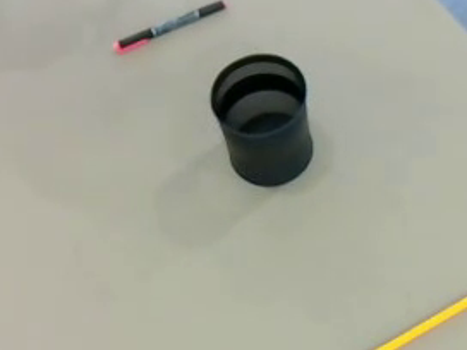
<question>Let me know the length of the pen holder.</question>
<answer>12.3cm.</answer>
<question>If you stretched a string from the yellow pencil at (460, 306) straight to the pen holder at (258, 96), how long would it be?</question>
<answer>26.1cm.</answer>
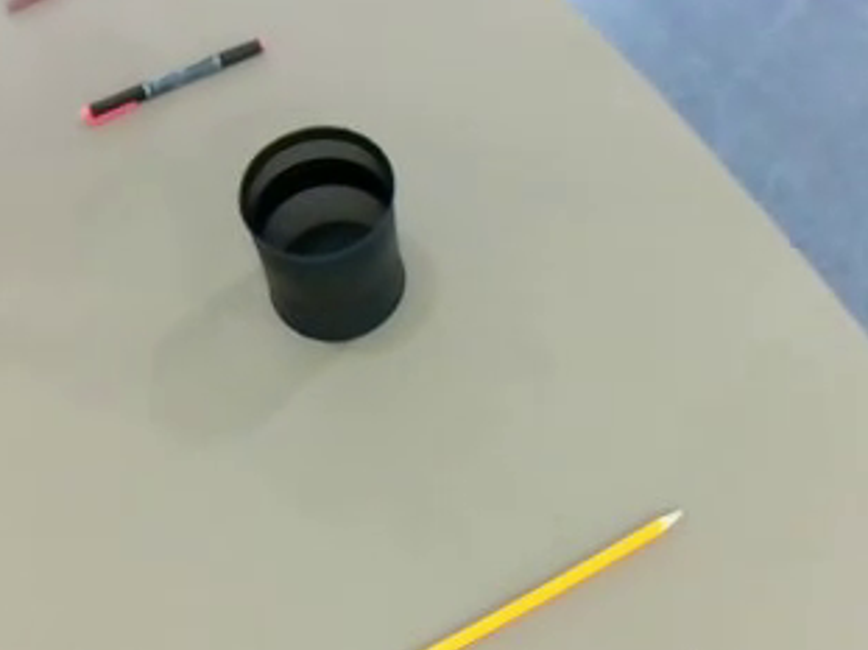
<question>If you stretched a string from the yellow pencil at (646, 534) straight to the pen holder at (316, 193), how long would it be?</question>
<answer>26.2cm.</answer>
